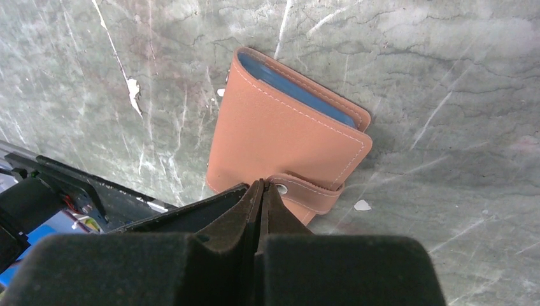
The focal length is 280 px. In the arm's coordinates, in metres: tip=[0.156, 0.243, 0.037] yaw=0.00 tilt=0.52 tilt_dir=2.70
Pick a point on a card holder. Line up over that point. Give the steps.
Card holder: pixel (280, 131)
Spot straight below the gripper: (273, 174)
Error right in the image ≈ 0.005 m
Error up in the image ≈ 0.031 m
Image right, in the arm's axes = (cos(yaw), sin(yaw)) = (cos(0.00), sin(0.00)) = (1.000, 0.000)
Image up, in the arm's axes = (-sin(yaw), cos(yaw)) = (0.000, 1.000)
Move = error right · image right + error up · image up = 0.005 · (1.000, 0.000) + 0.031 · (0.000, 1.000) = (0.005, 0.031) m
Target = tip + move = (0.156, 0.243) + (0.005, 0.031) = (0.161, 0.274) m
Distance to move = √(0.005² + 0.031²) = 0.031 m
Lined up before moving (within 0.02 m)? 0.031 ≥ 0.02, so no
